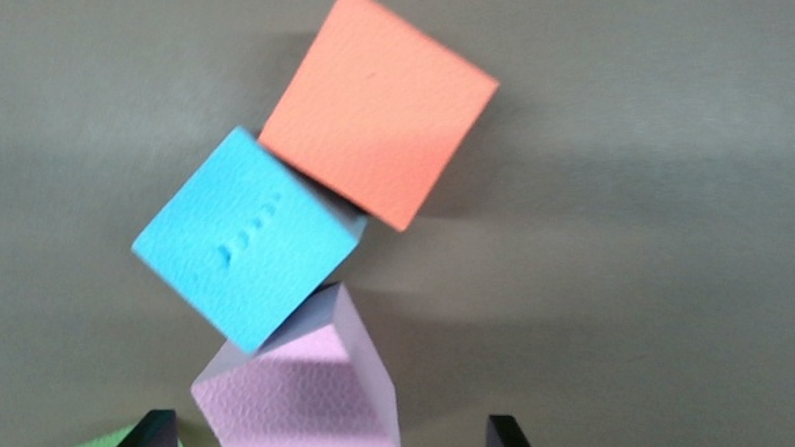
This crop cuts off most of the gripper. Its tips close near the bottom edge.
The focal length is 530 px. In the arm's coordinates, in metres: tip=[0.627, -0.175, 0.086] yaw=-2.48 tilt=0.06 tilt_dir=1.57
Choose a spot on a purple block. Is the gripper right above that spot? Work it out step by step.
Purple block: pixel (299, 413)
Where the gripper would land: (340, 401)
Gap right in the image ≈ -0.015 m
Gap up in the image ≈ -0.005 m
Image right, in the arm's axes = (cos(yaw), sin(yaw)) = (cos(-2.48), sin(-2.48)) = (-0.789, -0.614)
Image up, in the arm's axes = (-sin(yaw), cos(yaw)) = (0.614, -0.789)
Move = gap right * image right + gap up * image up = -0.015 * (-0.789, -0.614) + (-0.005) * (0.614, -0.789) = (0.009, 0.013) m
Goal = tip + move = (0.627, -0.175) + (0.009, 0.013) = (0.636, -0.162) m
Distance to move = sqrt(0.009^2 + 0.013^2) = 0.016 m
Lined up (within 0.02 m)? 0.016 < 0.02, so yes
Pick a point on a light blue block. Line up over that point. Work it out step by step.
Light blue block: pixel (248, 237)
Where the gripper would land: (340, 401)
Gap right in the image ≈ -0.031 m
Gap up in the image ≈ 0.061 m
Image right, in the arm's axes = (cos(yaw), sin(yaw)) = (cos(-2.48), sin(-2.48)) = (-0.789, -0.614)
Image up, in the arm's axes = (-sin(yaw), cos(yaw)) = (0.614, -0.789)
Move = gap right * image right + gap up * image up = -0.031 * (-0.789, -0.614) + 0.061 * (0.614, -0.789) = (0.062, -0.029) m
Goal = tip + move = (0.627, -0.175) + (0.062, -0.029) = (0.689, -0.204) m
Distance to move = sqrt(0.062^2 + (-0.029)^2) = 0.068 m
Already lined up (within 0.02 m)? 0.068 >= 0.02, so no
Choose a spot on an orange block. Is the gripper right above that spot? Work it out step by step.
Orange block: pixel (378, 107)
Where the gripper would land: (340, 401)
Gap right in the image ≈ 0.015 m
Gap up in the image ≈ 0.105 m
Image right, in the arm's axes = (cos(yaw), sin(yaw)) = (cos(-2.48), sin(-2.48)) = (-0.789, -0.614)
Image up, in the arm's axes = (-sin(yaw), cos(yaw)) = (0.614, -0.789)
Move = gap right * image right + gap up * image up = 0.015 * (-0.789, -0.614) + 0.105 * (0.614, -0.789) = (0.053, -0.092) m
Goal = tip + move = (0.627, -0.175) + (0.053, -0.092) = (0.680, -0.267) m
Distance to move = sqrt(0.053^2 + (-0.092)^2) = 0.106 m
Lined up (within 0.02 m)? 0.106 >= 0.02, so no
